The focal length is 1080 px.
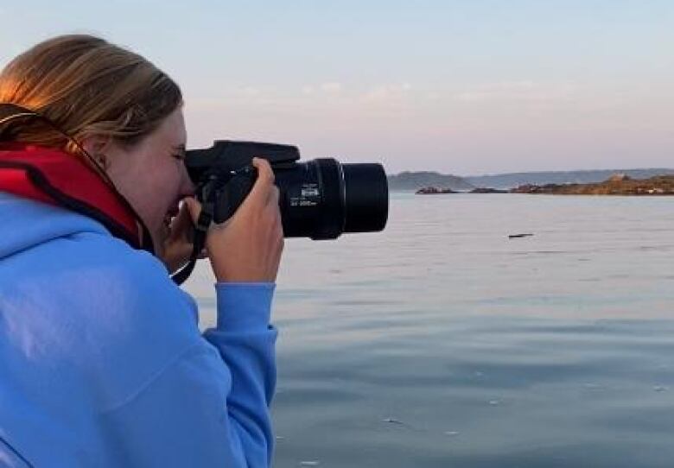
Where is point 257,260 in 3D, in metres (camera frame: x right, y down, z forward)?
(-0.13, 0.04, 1.72)

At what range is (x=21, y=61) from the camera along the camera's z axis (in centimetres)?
161

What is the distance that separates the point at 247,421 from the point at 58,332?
34 centimetres

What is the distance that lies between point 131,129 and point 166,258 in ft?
1.60

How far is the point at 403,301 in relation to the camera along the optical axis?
427 inches

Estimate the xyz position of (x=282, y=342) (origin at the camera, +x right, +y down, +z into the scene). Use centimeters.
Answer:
(-42, 83, 829)

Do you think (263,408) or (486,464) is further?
(486,464)

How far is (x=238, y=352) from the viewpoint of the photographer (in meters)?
1.62

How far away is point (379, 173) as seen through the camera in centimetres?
222

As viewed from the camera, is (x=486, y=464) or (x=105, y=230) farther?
(x=486, y=464)

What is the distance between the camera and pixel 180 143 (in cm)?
171

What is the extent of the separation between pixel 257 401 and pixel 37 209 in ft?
1.41

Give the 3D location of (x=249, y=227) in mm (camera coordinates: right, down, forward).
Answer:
(-143, -11, 1761)

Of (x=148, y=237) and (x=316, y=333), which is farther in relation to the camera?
(x=316, y=333)

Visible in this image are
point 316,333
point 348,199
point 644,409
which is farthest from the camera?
point 316,333

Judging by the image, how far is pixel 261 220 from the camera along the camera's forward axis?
1.78m

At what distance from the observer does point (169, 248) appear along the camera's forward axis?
203 centimetres

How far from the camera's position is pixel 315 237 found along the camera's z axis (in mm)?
2172

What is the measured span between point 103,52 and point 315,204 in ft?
2.06

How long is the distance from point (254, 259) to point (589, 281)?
35.8ft

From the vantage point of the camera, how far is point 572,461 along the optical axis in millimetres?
4867

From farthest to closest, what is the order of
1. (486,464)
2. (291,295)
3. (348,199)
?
(291,295) > (486,464) > (348,199)

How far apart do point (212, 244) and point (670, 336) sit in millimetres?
7143
